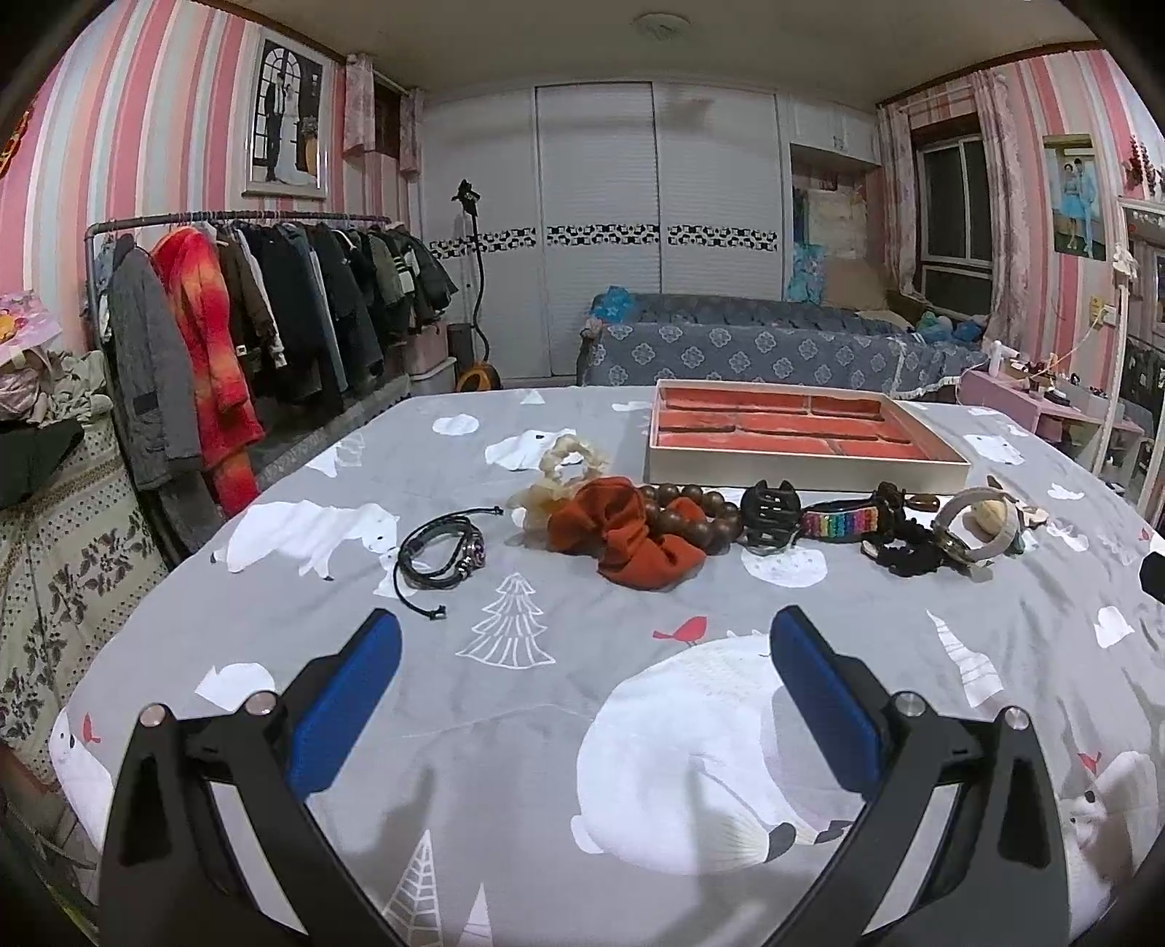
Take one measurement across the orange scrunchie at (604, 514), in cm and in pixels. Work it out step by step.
Actual size: about 8.0 cm
Opposite edges: (572, 497), (664, 586)
Size in pixels = sqrt((664 - 572)^2 + (586 - 497)^2) = 128 px
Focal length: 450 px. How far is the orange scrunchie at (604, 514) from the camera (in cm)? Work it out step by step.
Distance from the camera = focal length * actual size / size in pixels = 450 * 8.0 / 128 = 28.1 cm
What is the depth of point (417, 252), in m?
2.206
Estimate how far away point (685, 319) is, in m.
2.747
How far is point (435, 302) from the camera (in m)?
2.378
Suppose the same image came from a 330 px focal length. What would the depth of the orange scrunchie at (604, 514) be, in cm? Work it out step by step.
Distance from the camera = focal length * actual size / size in pixels = 330 * 8.0 / 128 = 20.6 cm
